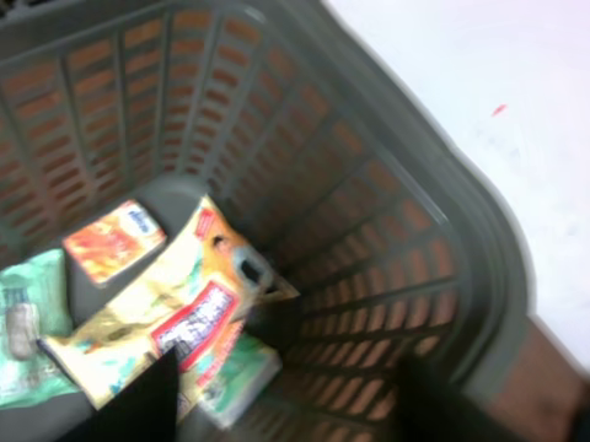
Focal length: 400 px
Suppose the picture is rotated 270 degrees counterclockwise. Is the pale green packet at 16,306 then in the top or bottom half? Top
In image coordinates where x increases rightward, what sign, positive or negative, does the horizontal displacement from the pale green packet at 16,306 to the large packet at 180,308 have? Positive
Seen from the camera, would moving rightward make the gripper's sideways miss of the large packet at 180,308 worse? Yes
